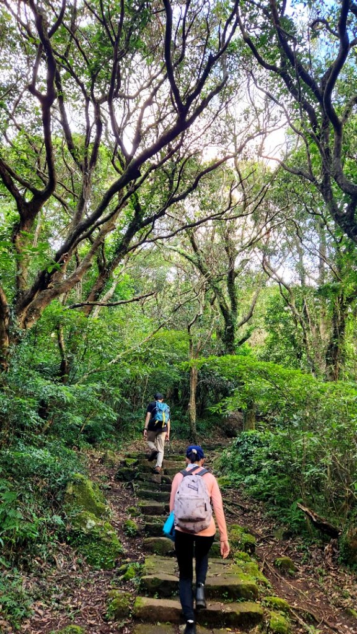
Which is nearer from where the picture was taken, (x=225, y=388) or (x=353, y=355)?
(x=353, y=355)

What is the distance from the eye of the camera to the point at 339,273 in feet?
33.9

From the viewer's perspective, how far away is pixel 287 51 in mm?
5805

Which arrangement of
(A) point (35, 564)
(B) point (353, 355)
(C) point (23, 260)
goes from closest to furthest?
(A) point (35, 564), (C) point (23, 260), (B) point (353, 355)

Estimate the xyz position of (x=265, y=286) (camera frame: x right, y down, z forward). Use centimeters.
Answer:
(439, -151, 1769)

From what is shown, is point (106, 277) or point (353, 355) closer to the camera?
point (106, 277)

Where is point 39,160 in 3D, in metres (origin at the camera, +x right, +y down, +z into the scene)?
(-3.31, -3.74, 8.36)

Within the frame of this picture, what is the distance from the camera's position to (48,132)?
5.35m

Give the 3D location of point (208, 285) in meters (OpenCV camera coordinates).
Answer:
(1.24, -1.32, 14.51)

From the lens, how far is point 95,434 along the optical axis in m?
10.9

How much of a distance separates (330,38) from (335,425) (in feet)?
23.3

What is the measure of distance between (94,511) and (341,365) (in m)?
8.40

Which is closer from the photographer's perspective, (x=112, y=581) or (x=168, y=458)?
(x=112, y=581)

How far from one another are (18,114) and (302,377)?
329 inches

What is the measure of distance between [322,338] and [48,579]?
13104 mm

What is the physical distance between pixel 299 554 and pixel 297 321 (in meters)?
9.86

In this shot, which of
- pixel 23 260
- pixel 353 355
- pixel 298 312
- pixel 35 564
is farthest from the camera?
pixel 298 312

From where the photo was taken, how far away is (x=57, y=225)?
13.1 metres

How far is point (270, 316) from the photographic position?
15.2 metres

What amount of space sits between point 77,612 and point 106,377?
4.37 meters

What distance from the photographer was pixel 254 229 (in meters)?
14.1

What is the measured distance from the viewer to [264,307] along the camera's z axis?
23.2 m

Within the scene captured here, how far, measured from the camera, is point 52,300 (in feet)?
22.0
